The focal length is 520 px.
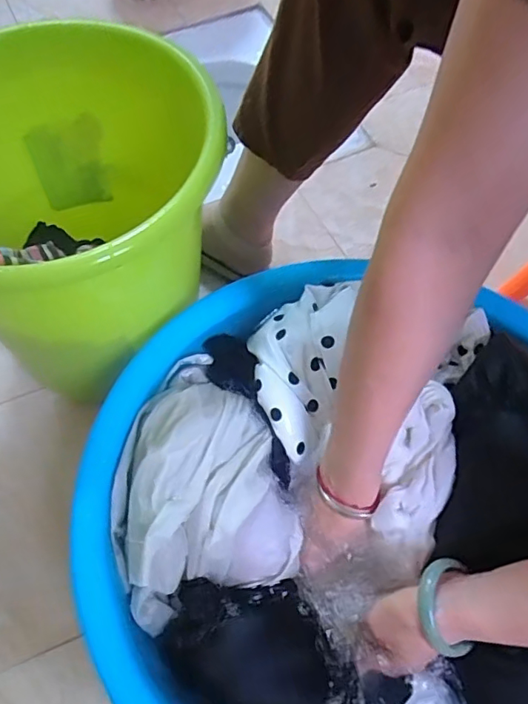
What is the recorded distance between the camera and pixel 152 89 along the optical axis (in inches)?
23.60

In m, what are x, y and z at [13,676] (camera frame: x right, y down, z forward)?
(-0.258, 0.335, 0.486)

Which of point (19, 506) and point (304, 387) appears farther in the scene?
point (19, 506)

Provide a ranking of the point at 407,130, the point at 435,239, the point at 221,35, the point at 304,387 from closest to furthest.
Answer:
the point at 435,239 → the point at 304,387 → the point at 407,130 → the point at 221,35

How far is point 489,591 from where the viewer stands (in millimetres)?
360

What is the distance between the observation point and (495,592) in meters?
0.356

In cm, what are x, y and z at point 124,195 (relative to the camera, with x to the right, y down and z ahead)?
(-18.9, -20.6, 69.5)

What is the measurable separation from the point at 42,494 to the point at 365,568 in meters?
0.367

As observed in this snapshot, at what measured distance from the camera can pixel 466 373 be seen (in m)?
0.472

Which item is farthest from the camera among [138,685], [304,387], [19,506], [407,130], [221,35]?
[221,35]

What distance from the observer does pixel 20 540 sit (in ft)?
1.771

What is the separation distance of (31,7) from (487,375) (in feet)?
3.627

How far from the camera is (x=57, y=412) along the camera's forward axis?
2.046ft

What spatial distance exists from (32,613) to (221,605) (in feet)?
0.833

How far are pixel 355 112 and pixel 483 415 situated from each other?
29.7 centimetres

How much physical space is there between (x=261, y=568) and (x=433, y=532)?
0.143 metres

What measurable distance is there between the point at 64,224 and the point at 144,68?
8.63 inches

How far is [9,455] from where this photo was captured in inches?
23.44

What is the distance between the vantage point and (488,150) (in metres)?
0.285

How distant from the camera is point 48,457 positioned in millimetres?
595

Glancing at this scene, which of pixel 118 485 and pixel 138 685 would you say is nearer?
pixel 138 685

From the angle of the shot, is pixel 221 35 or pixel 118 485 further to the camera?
pixel 221 35

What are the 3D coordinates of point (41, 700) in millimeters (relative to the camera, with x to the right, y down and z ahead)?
(-226, 355, 480)
